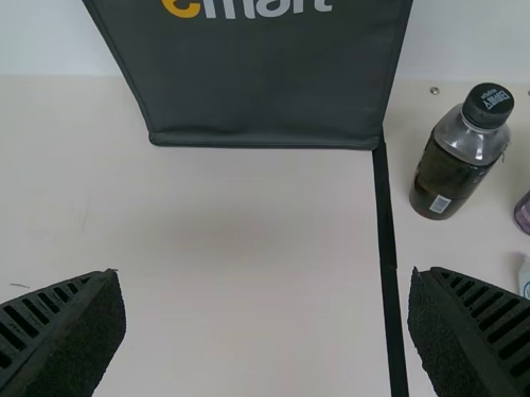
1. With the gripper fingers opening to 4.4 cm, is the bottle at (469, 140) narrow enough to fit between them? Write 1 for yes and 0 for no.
0
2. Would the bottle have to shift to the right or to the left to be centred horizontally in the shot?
left
